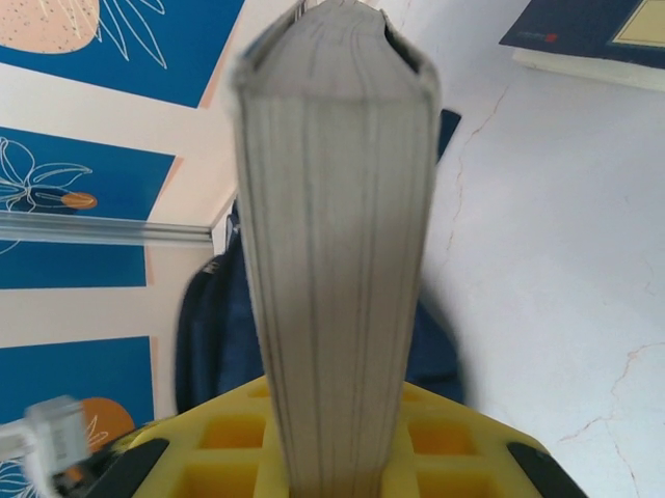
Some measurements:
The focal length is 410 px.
depth of the point at (605, 482)
Reply in plain English.

The camera is separated from the point at (605, 482) by 269 millimeters.

I need to know which of the point at (459, 236) and the point at (584, 342) is farther from the camera. Reply in plain English.

Measured from the camera, the farther of the point at (459, 236) and the point at (584, 342) is the point at (459, 236).

The point at (31, 392) is how far from the camera? Reply in plain English.

The scene depth at the point at (31, 392) is 690 millimeters.

Need depth of the point at (48, 405) from the camera. Reply in plain English.

The point at (48, 405) sits 277 millimeters from the camera.

The point at (453, 155) is how far from the camera? Reply in plain English.

The point at (453, 155) lies at roughly 382 millimeters from the camera.

